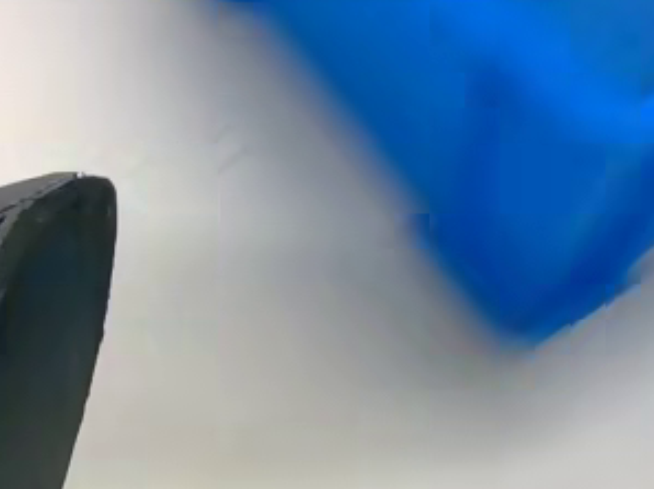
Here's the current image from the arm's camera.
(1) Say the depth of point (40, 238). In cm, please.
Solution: Point (40, 238) sits about 7.4 cm away.
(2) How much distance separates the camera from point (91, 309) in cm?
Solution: 9.1 cm.
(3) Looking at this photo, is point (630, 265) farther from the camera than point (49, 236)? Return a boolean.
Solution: true
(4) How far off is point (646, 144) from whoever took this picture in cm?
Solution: 14.6 cm, roughly.
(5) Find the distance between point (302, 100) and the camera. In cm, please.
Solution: Point (302, 100) sits about 24.3 cm away.
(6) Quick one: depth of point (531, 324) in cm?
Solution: Approximately 19.3 cm.
